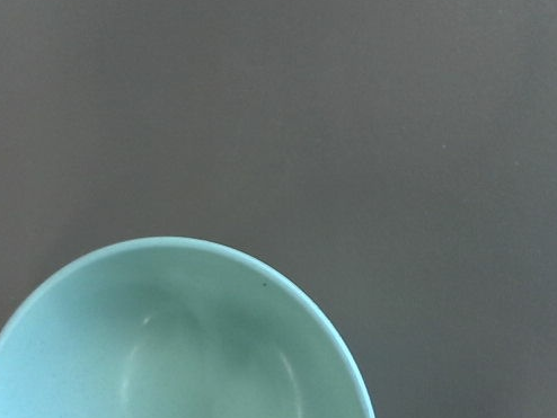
**Question:** How far is the point at (x=361, y=260) from where the picture was taken?
[A] 40.6 centimeters
[B] 21.2 centimeters
**Answer:** B

**Question:** what depth is the point at (x=483, y=65) at
[A] 20.7 centimeters
[B] 10.5 centimeters
**Answer:** A

**Question:** The point at (x=71, y=375) — depth?
[A] 10.3 centimeters
[B] 76.3 centimeters
[C] 20.1 centimeters
[D] 39.1 centimeters
**Answer:** C

**Question:** What depth would a depth sensor at the camera report for the point at (x=403, y=27)?
[A] 11.9 centimeters
[B] 21.5 centimeters
**Answer:** B

**Question:** Can you tell if the point at (x=359, y=270) is more than 50 centimeters away from the camera?
[A] No
[B] Yes
**Answer:** A

**Question:** please estimate depth for the point at (x=355, y=232)
[A] 21.3 centimeters
[B] 9.7 centimeters
[C] 46.8 centimeters
**Answer:** A

